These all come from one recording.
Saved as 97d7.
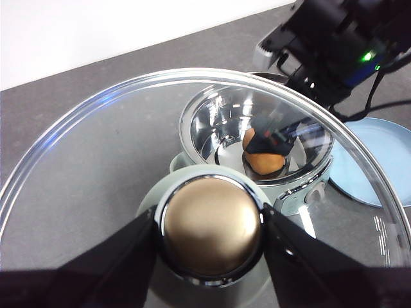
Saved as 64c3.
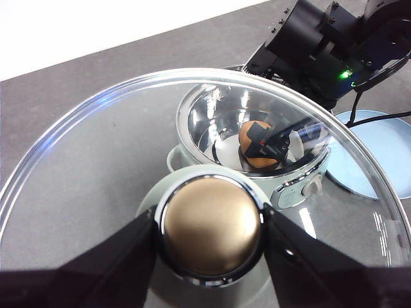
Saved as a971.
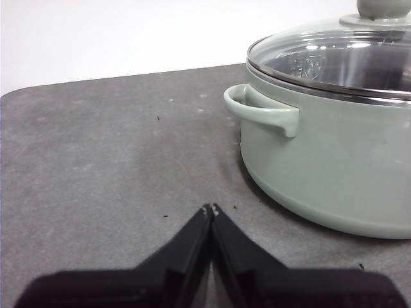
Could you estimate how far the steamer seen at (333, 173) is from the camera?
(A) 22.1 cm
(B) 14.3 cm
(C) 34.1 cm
(A) 22.1 cm
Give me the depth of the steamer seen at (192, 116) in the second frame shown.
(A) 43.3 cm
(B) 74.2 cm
(A) 43.3 cm
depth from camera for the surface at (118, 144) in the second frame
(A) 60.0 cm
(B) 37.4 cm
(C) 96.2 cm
(A) 60.0 cm
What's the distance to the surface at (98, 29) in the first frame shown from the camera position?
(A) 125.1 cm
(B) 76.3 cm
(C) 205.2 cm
(B) 76.3 cm
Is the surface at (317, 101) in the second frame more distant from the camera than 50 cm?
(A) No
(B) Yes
(A) No
